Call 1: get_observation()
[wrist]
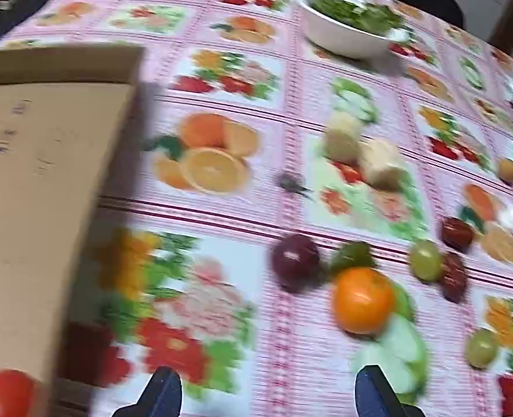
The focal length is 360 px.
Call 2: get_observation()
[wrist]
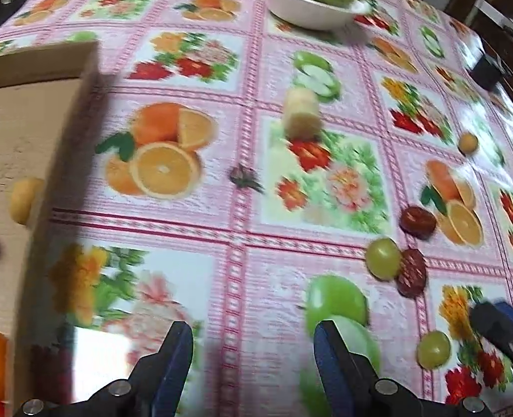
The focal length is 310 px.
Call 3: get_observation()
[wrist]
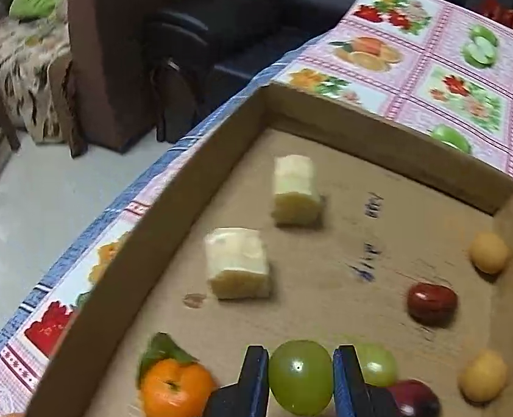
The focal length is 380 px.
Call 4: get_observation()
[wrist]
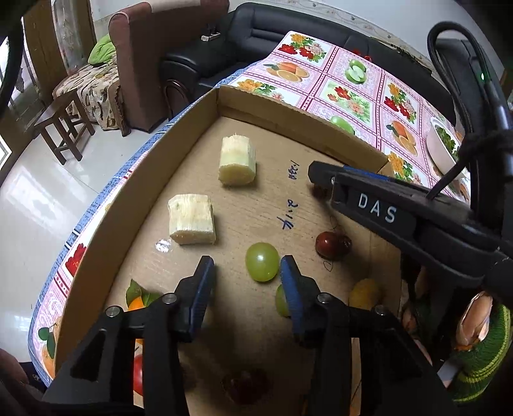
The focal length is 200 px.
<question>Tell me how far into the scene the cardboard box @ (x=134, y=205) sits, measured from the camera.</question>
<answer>5.0 inches</answer>
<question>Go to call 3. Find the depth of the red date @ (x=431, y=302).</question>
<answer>7.0 inches</answer>
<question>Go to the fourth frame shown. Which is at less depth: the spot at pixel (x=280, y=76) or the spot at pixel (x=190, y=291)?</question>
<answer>The spot at pixel (x=190, y=291)</answer>
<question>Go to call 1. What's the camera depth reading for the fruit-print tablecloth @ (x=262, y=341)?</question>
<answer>6.5 inches</answer>
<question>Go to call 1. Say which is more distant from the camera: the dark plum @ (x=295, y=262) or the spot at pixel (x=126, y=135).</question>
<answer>The spot at pixel (x=126, y=135)</answer>
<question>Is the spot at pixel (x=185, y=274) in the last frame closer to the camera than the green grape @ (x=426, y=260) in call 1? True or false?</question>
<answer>True</answer>
